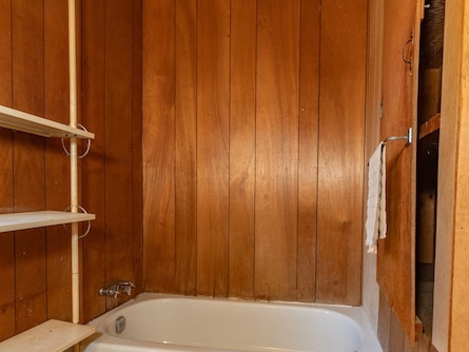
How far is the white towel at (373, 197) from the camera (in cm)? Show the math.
Edge pixels: (378, 143), (374, 253)
Physical size ≈ 35.4 cm
Apparent size = √((378 − 374)² + (253 − 143)²) = 110 px
Focal length ≈ 290 px
Depth = focal length × physical size / apparent size = 290 × 35.4 / 110 = 93.3 cm
